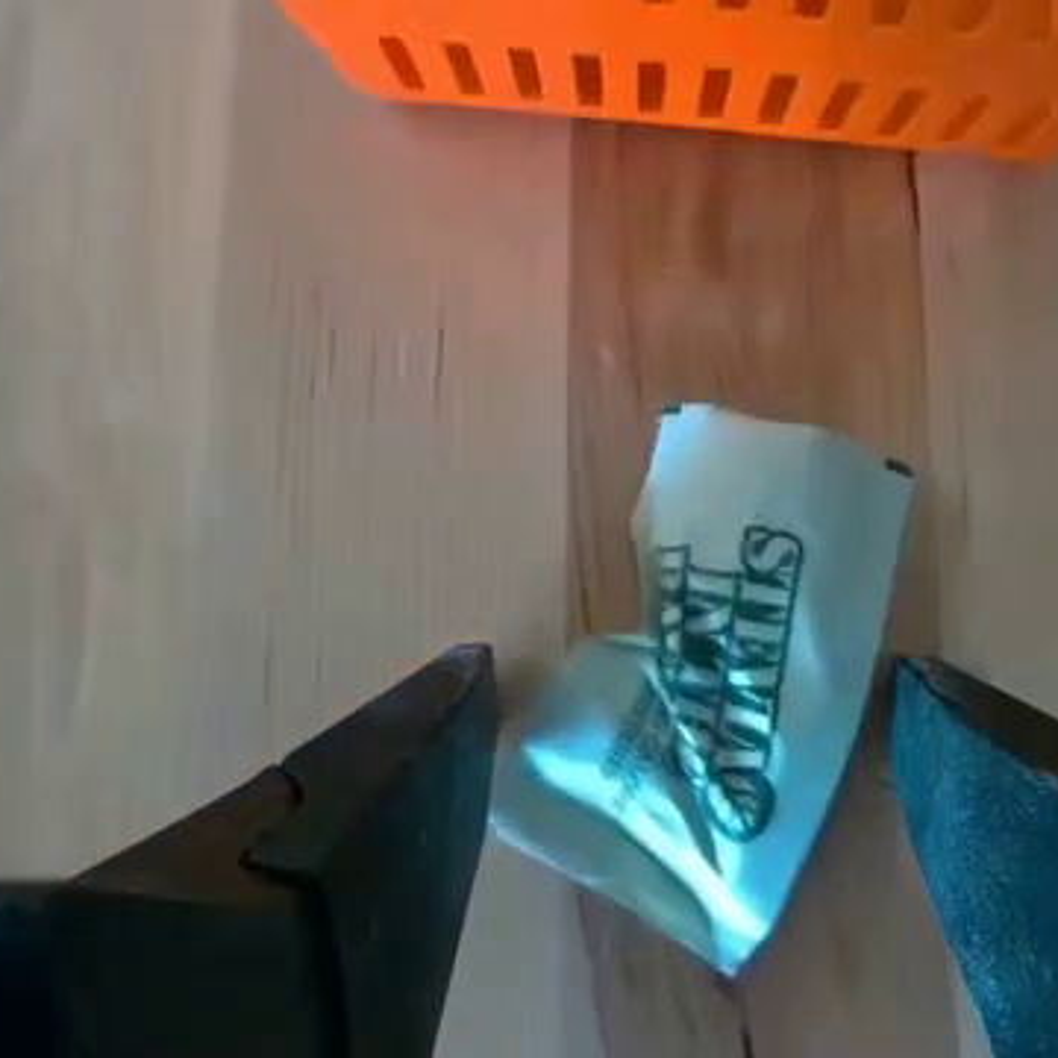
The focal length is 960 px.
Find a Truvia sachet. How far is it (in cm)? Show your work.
Position in the image: (677, 750)
Edges: (608, 895), (835, 437)
Size in the image = sqrt((835 - 608)^2 + (895 - 437)^2) = 511 px
Physical size ≈ 5.6 cm
Depth = focal length * physical size / size in the image = 960 * 5.6 / 511 = 10.5 cm
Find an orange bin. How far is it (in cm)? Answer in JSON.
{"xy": [1003, 77], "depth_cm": 9.5}
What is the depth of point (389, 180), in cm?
12.0
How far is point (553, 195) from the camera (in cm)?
12.0
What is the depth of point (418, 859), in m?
0.078
